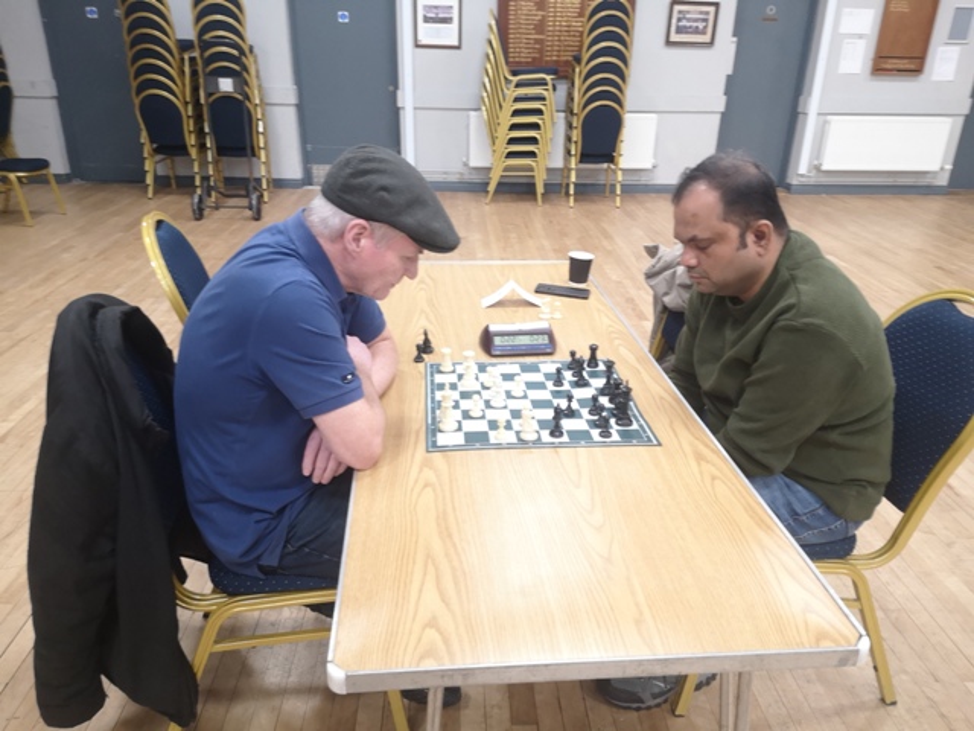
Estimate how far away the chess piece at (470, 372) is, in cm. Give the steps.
Edge pixels: (469, 350), (469, 390)
Real size ≈ 9.8 cm
Apparent size = 390 - 350 = 40 px
Focal length ≈ 760 px
Depth = focal length * real size / apparent size = 760 * 9.8 / 40 = 186.2 cm
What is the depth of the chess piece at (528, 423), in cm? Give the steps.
Edge pixels: (527, 408), (527, 442)
Real size ≈ 7.1 cm
Apparent size = 442 - 408 = 34 px
Depth = focal length * real size / apparent size = 760 * 7.1 / 34 = 158.7 cm
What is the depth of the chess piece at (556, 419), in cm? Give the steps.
Edge pixels: (557, 404), (557, 438)
Real size ≈ 7.2 cm
Apparent size = 438 - 404 = 34 px
Depth = focal length * real size / apparent size = 760 * 7.2 / 34 = 160.9 cm
